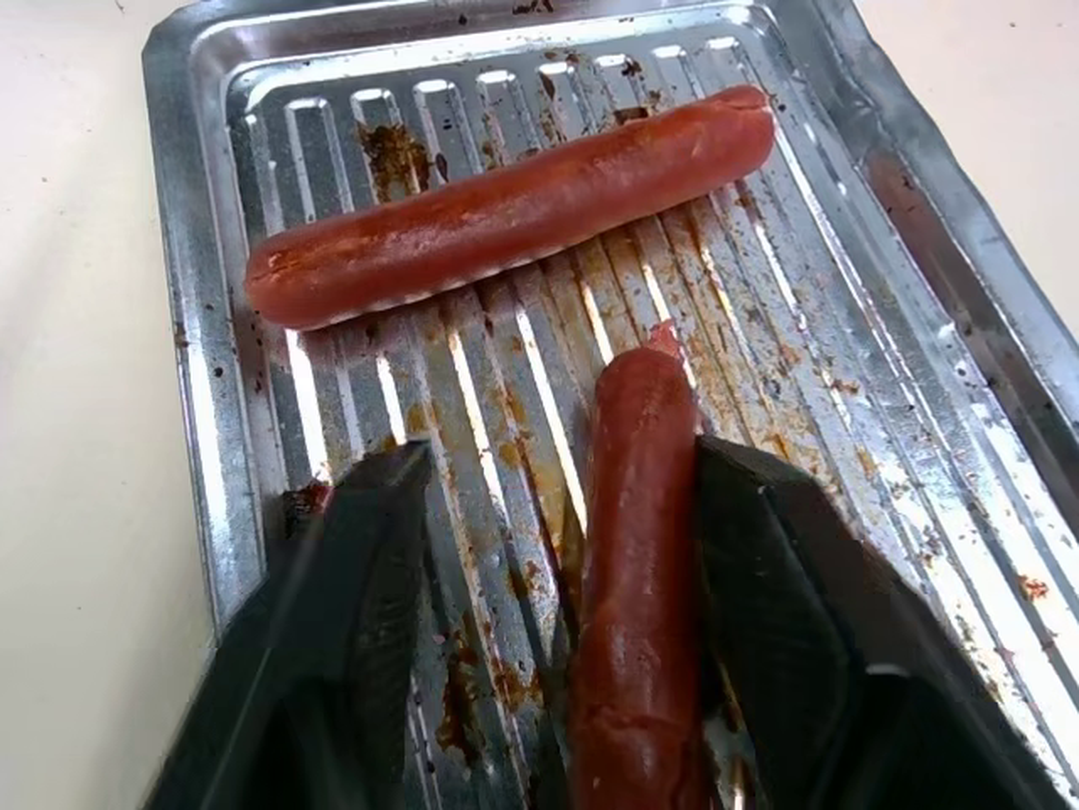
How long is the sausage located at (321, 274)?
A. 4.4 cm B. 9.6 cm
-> B
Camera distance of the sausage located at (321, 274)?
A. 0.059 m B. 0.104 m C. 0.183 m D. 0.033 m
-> B
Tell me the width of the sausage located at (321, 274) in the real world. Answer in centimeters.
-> 1.6 cm
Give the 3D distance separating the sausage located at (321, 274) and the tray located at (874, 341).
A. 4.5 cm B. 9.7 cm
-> B
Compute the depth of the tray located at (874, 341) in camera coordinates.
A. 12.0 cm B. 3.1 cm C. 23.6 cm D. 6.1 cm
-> A
